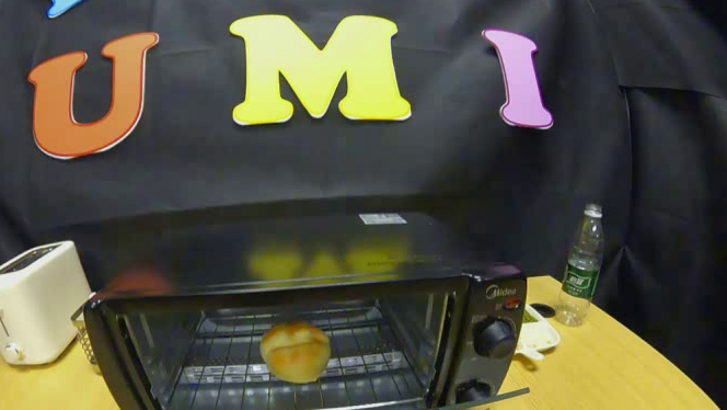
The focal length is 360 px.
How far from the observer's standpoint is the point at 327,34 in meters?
0.600

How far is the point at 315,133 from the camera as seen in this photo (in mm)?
598

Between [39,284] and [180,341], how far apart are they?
263 millimetres

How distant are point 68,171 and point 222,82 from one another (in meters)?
0.345

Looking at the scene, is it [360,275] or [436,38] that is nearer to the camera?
[360,275]

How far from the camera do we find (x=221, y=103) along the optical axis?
21.91 inches

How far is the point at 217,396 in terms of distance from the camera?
0.262 meters

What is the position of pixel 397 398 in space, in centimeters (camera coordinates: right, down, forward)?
(3.8, 19.6, 27.4)

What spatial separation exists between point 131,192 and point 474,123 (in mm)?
657

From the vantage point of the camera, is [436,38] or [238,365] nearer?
[238,365]

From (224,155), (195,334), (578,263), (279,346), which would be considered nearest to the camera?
(279,346)

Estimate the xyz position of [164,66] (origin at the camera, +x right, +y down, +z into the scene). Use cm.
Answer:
(-33.8, -31.6, 52.7)

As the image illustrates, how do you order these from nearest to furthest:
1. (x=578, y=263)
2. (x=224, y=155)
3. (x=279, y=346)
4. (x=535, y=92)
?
(x=279, y=346)
(x=578, y=263)
(x=224, y=155)
(x=535, y=92)

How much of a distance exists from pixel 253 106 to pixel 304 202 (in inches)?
8.38

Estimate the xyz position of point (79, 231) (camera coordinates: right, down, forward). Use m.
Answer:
(-0.525, 0.023, 0.499)

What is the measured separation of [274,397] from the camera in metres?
0.270

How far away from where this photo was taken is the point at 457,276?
0.235 meters

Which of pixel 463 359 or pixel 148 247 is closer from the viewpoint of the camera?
pixel 463 359

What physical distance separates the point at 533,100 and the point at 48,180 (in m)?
1.010

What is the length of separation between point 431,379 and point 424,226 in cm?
18.1

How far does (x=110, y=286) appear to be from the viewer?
20.3 centimetres

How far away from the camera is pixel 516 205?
70.9cm

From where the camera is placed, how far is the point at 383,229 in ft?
1.176
